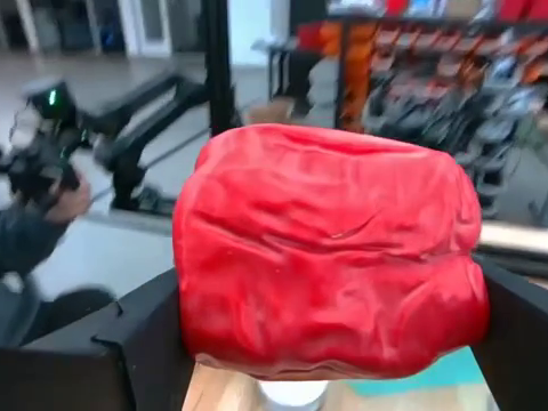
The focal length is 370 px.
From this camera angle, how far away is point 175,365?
81mm

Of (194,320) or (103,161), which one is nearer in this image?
(194,320)

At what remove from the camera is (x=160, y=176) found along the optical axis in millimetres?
3005

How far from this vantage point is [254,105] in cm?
387.5

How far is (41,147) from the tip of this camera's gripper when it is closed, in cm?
64.5

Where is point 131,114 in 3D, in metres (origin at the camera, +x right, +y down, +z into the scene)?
(-0.290, -0.186, 0.771)

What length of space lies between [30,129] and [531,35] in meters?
2.045

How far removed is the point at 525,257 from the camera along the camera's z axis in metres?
0.644

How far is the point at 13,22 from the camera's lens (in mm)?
4950

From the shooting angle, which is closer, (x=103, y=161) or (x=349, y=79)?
(x=103, y=161)

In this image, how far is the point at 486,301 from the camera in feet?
0.267

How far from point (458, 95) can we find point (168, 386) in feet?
7.119

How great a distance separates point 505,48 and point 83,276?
2381mm

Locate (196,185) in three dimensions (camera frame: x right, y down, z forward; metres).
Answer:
(-0.017, -0.004, 0.081)

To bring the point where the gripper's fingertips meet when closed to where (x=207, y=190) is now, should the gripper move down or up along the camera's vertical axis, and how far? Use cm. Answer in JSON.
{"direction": "up", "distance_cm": 2.2}

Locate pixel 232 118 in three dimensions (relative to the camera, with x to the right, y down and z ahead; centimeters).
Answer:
(-7.1, -15.1, 64.4)

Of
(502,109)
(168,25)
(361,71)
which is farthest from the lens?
(168,25)

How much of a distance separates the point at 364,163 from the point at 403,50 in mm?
2144

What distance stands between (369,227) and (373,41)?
2420 mm

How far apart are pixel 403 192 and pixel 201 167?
0.045 meters

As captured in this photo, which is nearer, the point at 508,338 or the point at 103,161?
the point at 508,338

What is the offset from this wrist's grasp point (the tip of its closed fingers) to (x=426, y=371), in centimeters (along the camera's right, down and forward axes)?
(18.0, 19.5, 35.4)

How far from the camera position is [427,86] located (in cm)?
195.7

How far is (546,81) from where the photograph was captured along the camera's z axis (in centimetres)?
179.4

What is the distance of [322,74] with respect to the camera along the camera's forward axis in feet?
8.423

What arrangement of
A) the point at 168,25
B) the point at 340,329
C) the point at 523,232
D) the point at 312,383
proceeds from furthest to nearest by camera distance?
the point at 168,25 → the point at 523,232 → the point at 312,383 → the point at 340,329

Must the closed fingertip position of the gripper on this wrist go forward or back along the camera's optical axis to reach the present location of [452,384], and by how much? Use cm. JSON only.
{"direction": "forward", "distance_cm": 33.8}
